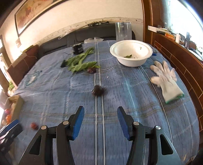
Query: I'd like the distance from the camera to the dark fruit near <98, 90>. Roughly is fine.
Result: 18 centimeters
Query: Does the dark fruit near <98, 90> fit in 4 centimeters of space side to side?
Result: yes
